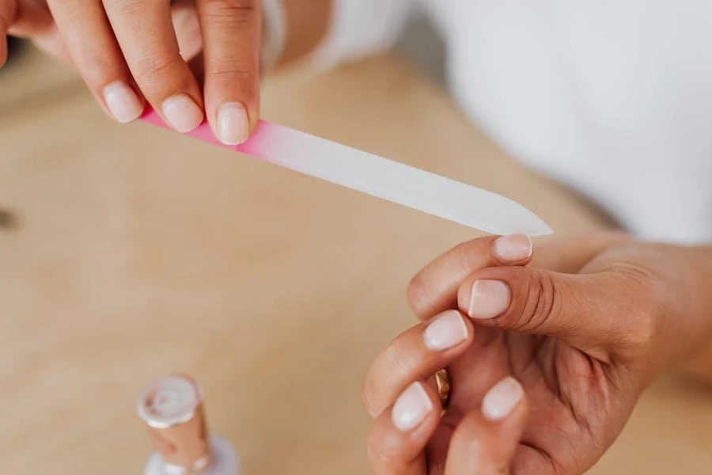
Less than 30 cm between the lens and the nail file at (379, 176)? Yes or no?

no

Guess how far the spot at pixel (410, 247) is from the lens. Report lengths in cm. Round it. Tell me briefly.

Close to 50 cm.

Does the spot at pixel (362, 317) or the spot at pixel (612, 279) sit farther from the camera? Tell me briefly.

The more distant is the spot at pixel (362, 317).

From this vantage point, how far off is the spot at pixel (342, 366) (cm)? Round it. Tell me briefly.

It's roughly 45 cm from the lens.

